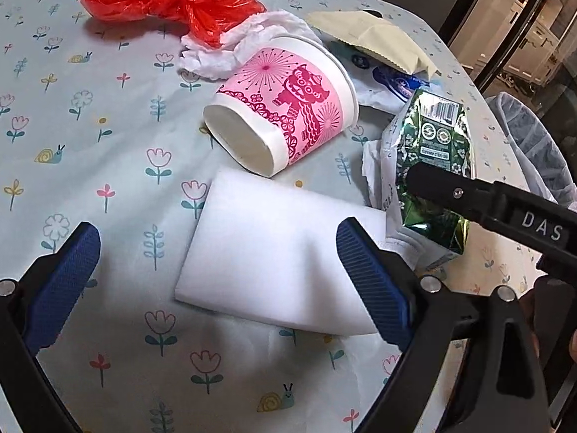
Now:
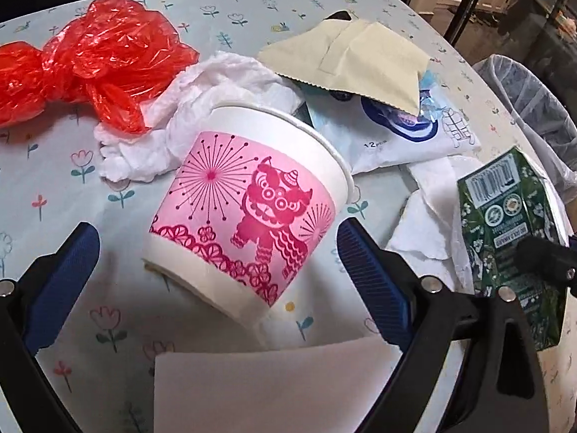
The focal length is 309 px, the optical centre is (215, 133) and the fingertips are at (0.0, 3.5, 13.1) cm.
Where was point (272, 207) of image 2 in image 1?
[302, 89]
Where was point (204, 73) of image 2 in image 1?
[269, 20]
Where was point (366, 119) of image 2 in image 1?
[373, 80]
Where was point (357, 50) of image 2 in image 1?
[379, 30]
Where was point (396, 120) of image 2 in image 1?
[395, 88]
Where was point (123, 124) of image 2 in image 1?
[206, 37]
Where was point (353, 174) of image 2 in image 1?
[358, 103]
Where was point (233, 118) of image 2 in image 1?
[285, 42]
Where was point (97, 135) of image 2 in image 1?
[183, 41]
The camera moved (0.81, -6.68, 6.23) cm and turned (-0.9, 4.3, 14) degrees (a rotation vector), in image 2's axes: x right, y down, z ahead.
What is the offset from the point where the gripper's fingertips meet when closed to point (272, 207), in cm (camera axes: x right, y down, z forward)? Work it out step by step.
Same point in image 1: (302, 89)
Lens distortion: small
Without the rotation = (302, 89) rotated by (0.9, -4.3, -14) degrees = (264, 68)
Shift in y = 68 - 207 = -139 px
Pixels from centre = 68 - 133 = -65 px
Depth = (focal length * move down - pixels from centre * move ahead) / shift = (309 * (-6.68) - (-65) * 6.23) / (-139) = (-2064.12 - (-404.95)) / (-139) = -1659.17 / (-139) = 11.9 cm
Right of the camera = (x - centre x) * depth / focal length = (272 - 215) * 11.9 / 309 = 2.2 cm
Down from the camera = (y - centre y) * depth / focal length = (207 - 133) * 11.9 / 309 = 2.8 cm
Offset = (right, down, depth) - fingertips = (2.2, 2.8, 11.9) - (0.0, 3.5, 13.1) = (2.2, -0.7, -1.2) cm
Would the fingertips close on that exact spot? maybe
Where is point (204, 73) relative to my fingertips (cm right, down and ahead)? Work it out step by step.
Same point in image 1: (269, 20)
Lens distortion: too large to triangulate
Depth ~ 16.9 cm
Right of the camera = (x - centre x) * depth / focal length = (204 - 215) * 16.9 / 309 = -0.6 cm
Down from the camera = (y - centre y) * depth / focal length = (73 - 133) * 16.9 / 309 = -3.3 cm
Offset = (right, down, depth) - fingertips = (-0.6, -3.3, 16.9) - (0.0, 3.5, 13.1) = (-0.6, -6.8, 3.8) cm
Would the fingertips close on that exact spot? no
